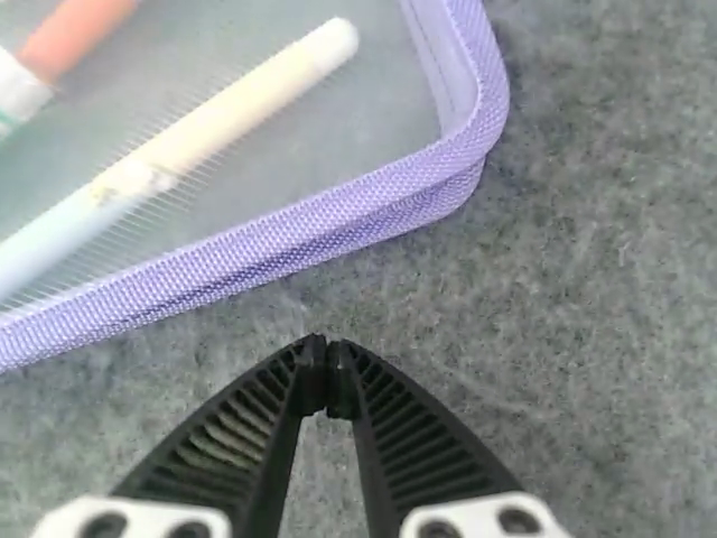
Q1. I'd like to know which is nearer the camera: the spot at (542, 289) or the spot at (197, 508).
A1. The spot at (197, 508)

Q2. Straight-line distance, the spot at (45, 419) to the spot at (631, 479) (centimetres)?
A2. 18.1 centimetres

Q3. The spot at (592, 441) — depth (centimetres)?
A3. 15.2 centimetres

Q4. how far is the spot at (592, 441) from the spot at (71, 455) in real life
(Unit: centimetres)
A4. 16.0 centimetres

